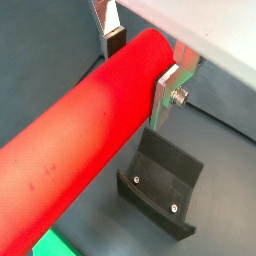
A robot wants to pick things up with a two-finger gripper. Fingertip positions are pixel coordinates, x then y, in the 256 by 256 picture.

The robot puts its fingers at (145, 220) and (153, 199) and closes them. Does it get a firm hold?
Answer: Yes

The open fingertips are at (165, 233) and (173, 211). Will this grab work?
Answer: Yes

